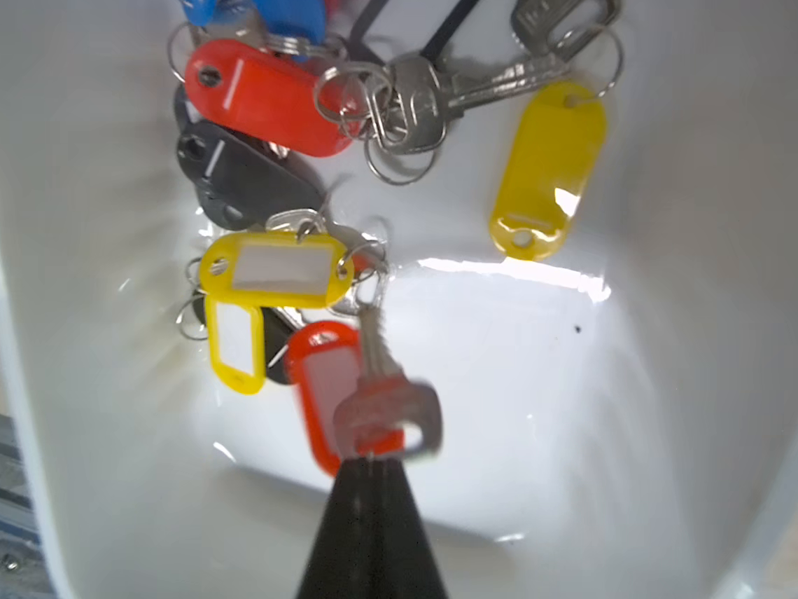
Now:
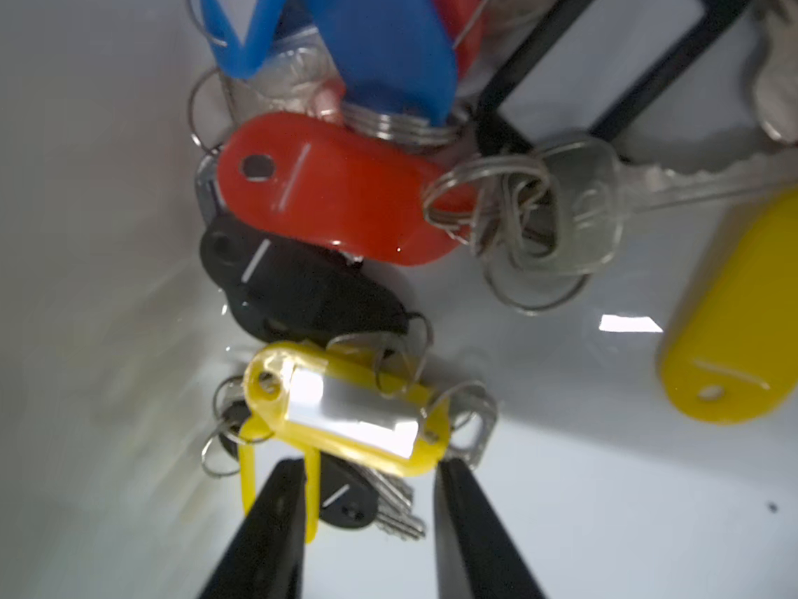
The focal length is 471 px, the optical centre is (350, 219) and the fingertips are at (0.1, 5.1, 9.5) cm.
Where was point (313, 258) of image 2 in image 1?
[254, 154]
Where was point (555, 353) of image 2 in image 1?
[421, 218]
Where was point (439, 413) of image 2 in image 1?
[348, 266]
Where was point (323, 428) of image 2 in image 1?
[262, 284]
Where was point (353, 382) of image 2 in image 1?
[282, 245]
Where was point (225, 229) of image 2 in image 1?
[193, 133]
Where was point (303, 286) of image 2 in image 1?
[249, 178]
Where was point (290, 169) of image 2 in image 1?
[231, 78]
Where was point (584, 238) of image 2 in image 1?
[423, 126]
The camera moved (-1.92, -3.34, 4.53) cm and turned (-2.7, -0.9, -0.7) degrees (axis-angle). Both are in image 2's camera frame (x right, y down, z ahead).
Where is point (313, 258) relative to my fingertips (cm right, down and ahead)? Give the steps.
Same point in image 1: (254, 154)
Lens distortion: small, but non-square pixels can throw off triangulation
Depth ≈ 9.4 cm
Right of the camera = (x - centre x) * depth / focal length = (313 - 350) * 9.4 / 471 = -0.7 cm
Down from the camera = (y - centre y) * depth / focal length = (258 - 219) * 9.4 / 471 = 0.8 cm
Offset = (right, down, depth) - fingertips = (-0.7, 0.8, 9.4) - (0.1, 5.1, 9.5) = (-0.8, -4.3, -0.1) cm
Between the fingers? no
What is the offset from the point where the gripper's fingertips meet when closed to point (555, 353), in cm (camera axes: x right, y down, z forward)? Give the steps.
Same point in image 1: (421, 218)
Lens distortion: small
With the camera's turn undone = (421, 218) rotated by (2.7, 0.9, 0.7) degrees = (429, 197)
Shift in y = 197 - 353 = -156 px
Pixels from centre = 197 - 219 = -22 px
Depth = (focal length * move down - pixels from centre * move ahead) / shift = (471 * (-3.34) - (-22) * 4.53) / (-156) = (-1573.14 - (-99.66)) / (-156) = -1473.48 / (-156) = 9.4 cm
Right of the camera ≈ 4.1 cm
Down from the camera ≈ 2.5 cm
Offset = (right, down, depth) - fingertips = (4.1, 2.5, 9.4) - (0.1, 5.1, 9.5) = (4.0, -2.6, -0.1) cm
Between the fingers? no
